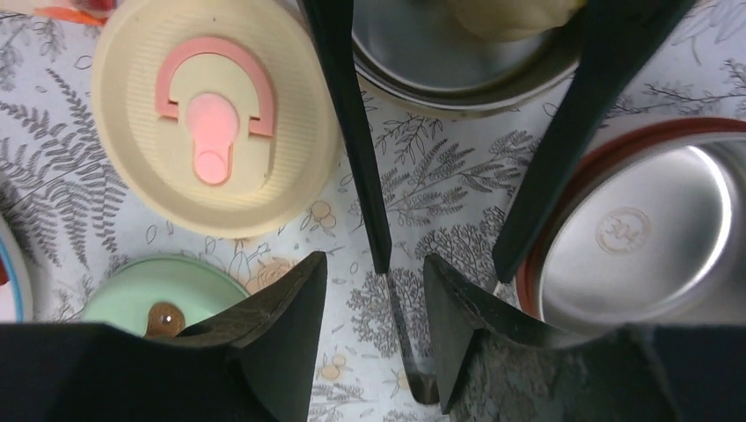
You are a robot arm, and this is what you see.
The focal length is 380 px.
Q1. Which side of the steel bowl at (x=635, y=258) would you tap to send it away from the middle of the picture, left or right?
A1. left

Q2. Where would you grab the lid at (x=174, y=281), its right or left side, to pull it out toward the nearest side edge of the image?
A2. left

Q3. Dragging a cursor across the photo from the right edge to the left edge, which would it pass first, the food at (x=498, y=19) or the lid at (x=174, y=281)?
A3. the food

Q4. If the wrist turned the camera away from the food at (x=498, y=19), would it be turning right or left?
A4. left

